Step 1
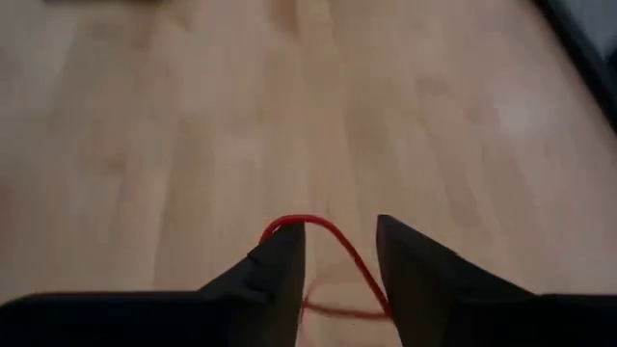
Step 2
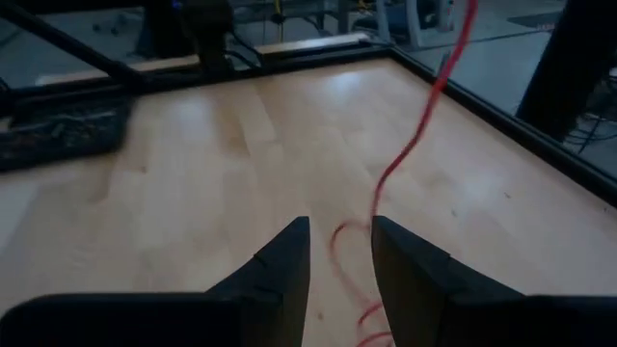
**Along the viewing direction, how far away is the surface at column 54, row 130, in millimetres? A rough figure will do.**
430 mm.

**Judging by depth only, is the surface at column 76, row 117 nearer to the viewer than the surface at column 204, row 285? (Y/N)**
N.

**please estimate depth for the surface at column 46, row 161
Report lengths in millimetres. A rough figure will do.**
408 mm.

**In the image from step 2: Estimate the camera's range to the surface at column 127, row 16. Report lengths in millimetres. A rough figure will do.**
3590 mm.

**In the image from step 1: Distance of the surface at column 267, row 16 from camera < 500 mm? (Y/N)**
Y.

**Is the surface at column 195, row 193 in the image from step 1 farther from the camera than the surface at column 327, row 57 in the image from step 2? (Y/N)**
N.

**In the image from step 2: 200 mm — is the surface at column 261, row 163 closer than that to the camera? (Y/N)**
N.

